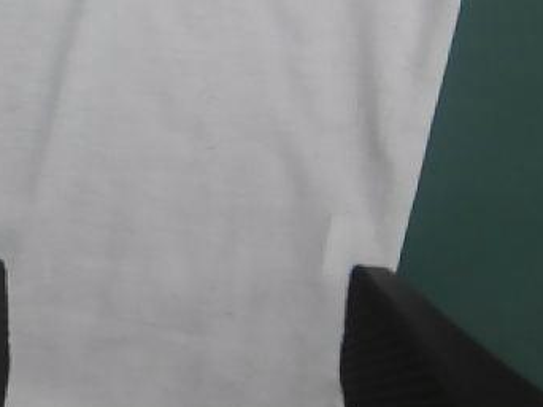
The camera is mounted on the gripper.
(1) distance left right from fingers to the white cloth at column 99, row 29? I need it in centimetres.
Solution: 2.6 left
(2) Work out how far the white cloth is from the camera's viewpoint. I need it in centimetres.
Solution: 28.3
